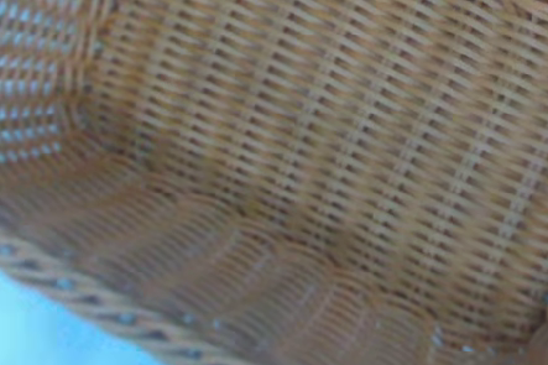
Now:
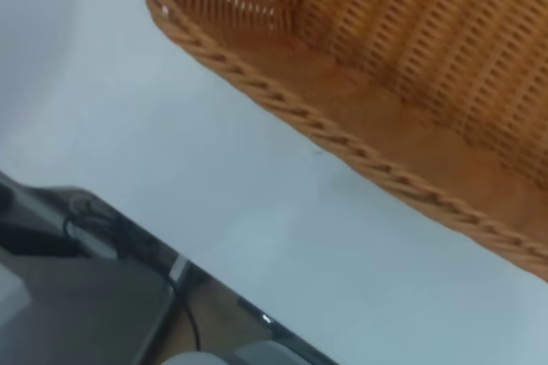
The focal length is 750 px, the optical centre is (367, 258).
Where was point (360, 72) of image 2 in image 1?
[179, 178]
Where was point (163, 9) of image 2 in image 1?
out of view
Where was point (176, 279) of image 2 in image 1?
hidden
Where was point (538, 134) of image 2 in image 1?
[420, 244]
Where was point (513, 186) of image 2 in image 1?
[395, 321]
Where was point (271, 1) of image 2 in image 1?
[46, 96]
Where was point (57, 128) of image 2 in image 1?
out of view
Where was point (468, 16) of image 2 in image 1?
[309, 92]
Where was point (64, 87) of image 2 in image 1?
out of view
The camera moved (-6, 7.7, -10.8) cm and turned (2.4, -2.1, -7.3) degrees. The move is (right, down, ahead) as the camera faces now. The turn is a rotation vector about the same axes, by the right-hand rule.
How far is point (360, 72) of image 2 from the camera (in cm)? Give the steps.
Match in image 1: (179, 178)
Lens distortion: small
Corrected for the turn = (179, 178) rotated by (-2.4, 2.1, 7.3) degrees = (218, 189)
Disparity in x = 218 − 360 = -142 px
Pixels from centre = 218 − 367 = -149 px
Depth = (focal length × move right − pixels from centre × move ahead) / disparity = (750 × (-6) − (-149) × (-10.8)) / (-142) = (-4500 − 1609.2) / (-142) = -6109.2 / (-142) = 43.0 cm
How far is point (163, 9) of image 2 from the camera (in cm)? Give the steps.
Match in image 1: out of view, so can't triangulate
Estimated depth ≈ 38.1 cm
